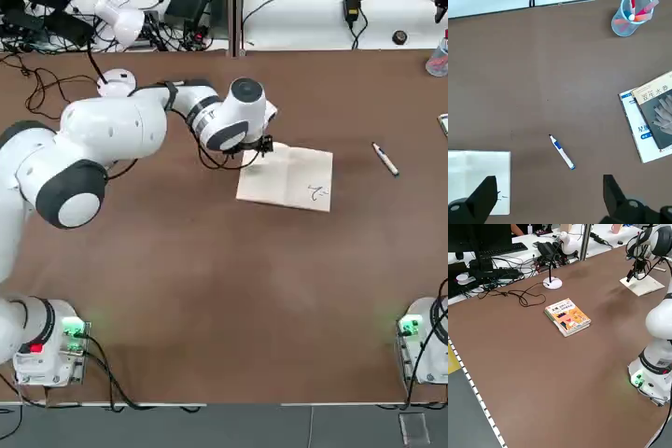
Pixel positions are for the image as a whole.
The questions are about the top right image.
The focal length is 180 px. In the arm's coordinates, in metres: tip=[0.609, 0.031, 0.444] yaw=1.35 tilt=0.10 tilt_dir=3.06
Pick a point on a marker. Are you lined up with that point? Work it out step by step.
Marker: pixel (562, 152)
Going straight down, the gripper lands at: (561, 127)
Gap right in the picture ≈ 0.002 m
Gap up in the picture ≈ -0.078 m
Picture right, in the arm's axes = (cos(yaw), sin(yaw)) = (cos(1.35), sin(1.35)) = (0.219, 0.976)
Picture up, in the arm's axes = (-sin(yaw), cos(yaw)) = (-0.976, 0.219)
Move = gap right × picture right + gap up × picture up = 0.002 × (0.219, 0.976) + (-0.078) × (-0.976, 0.219) = (0.077, -0.015) m
Target = tip + move = (0.609, 0.031) + (0.077, -0.015) = (0.686, 0.016) m
Distance to move = √(0.077² + (-0.015)²) = 0.078 m
Lined up (within 0.02 m)? 0.078 ≥ 0.02, so no
